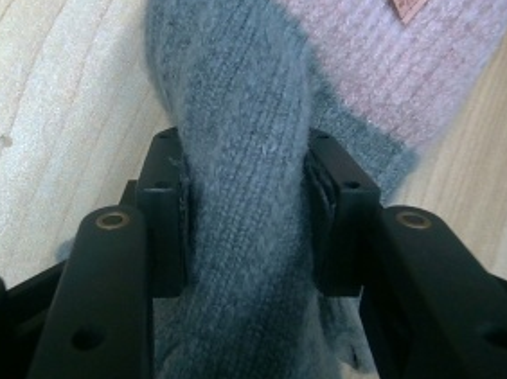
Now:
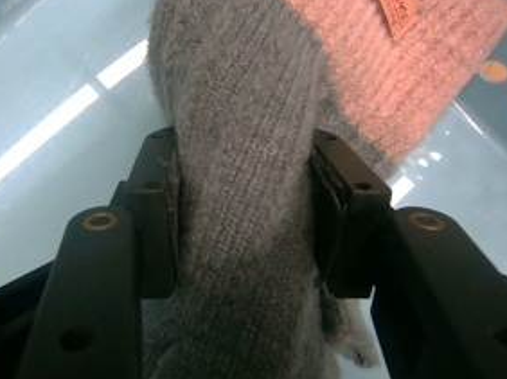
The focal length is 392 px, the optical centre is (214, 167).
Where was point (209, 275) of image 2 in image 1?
moved
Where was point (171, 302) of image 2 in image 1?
moved
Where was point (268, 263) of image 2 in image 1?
moved
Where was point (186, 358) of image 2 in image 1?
moved
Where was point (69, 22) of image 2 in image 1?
out of view
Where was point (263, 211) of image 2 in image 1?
moved
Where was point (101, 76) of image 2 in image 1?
out of view
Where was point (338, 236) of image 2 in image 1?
on the gripper
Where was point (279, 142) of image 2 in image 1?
moved
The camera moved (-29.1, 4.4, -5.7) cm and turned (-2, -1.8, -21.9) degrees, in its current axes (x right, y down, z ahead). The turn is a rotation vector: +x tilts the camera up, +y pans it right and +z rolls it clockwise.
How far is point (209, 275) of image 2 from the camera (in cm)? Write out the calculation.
Same point in image 1: it moved, so can't triangulate
Depth by eye: about 8.3 cm
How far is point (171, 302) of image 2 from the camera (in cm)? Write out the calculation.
Same point in image 1: it moved, so can't triangulate
Depth by eye: about 8.5 cm
